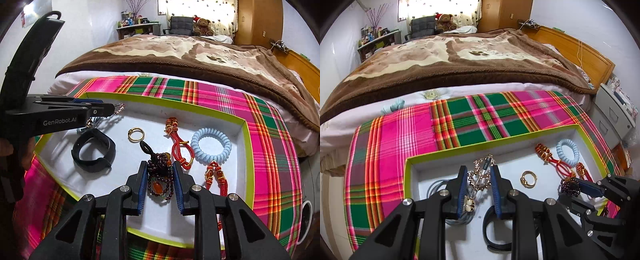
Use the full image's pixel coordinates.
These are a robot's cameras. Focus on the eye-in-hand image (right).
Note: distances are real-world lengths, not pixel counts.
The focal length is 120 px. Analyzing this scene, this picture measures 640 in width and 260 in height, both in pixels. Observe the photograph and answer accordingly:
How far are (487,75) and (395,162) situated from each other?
332 millimetres

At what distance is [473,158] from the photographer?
142 mm

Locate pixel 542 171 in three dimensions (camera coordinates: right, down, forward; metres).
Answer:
(0.089, 0.048, 0.148)

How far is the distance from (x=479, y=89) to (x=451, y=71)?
96mm

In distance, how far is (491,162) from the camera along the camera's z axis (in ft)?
0.463

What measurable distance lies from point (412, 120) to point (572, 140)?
0.959 feet

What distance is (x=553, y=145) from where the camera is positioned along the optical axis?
0.175 m

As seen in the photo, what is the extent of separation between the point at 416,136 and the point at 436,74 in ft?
0.737

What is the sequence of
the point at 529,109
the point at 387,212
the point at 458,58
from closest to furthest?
the point at 387,212
the point at 529,109
the point at 458,58

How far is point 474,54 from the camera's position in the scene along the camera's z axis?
0.598 m

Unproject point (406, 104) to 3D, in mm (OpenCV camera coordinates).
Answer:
(-190, -88, 277)

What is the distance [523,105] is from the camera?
22.8 cm

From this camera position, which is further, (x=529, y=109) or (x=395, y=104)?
(x=395, y=104)

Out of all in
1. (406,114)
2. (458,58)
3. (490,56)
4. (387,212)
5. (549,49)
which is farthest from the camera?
(549,49)

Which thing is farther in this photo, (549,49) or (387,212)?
(549,49)

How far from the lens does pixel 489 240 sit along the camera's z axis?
3.44 inches

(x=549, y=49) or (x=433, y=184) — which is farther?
(x=549, y=49)

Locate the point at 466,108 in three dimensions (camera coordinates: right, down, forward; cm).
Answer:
(-2.0, -5.0, 20.5)

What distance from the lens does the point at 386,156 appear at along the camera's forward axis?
0.458 ft

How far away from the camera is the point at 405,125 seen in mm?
173

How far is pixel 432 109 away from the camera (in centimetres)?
19.6

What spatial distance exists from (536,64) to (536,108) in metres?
0.499

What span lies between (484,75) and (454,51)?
51.5 cm
